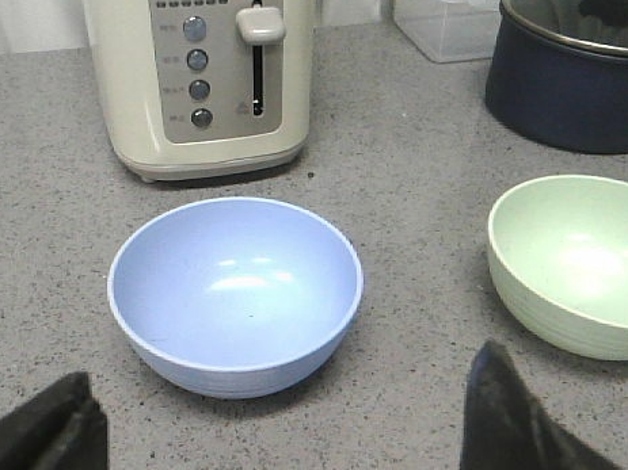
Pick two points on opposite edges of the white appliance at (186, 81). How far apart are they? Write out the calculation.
Actual size ≈ 14.6 cm
Edge pixels: (98, 81), (309, 81)
Size in the image = 309 − 98 = 211 px
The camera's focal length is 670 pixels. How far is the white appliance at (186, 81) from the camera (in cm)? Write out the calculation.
Distance = focal length × actual size ÷ size in the image = 670 × 14.6 ÷ 211 = 46.4 cm
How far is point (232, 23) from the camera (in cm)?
41.7
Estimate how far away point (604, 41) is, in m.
0.493
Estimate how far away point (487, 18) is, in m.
0.634
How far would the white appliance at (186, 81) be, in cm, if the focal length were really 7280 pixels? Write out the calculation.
Distance = focal length × actual size ÷ size in the image = 7280 × 14.6 ÷ 211 = 503.7 cm
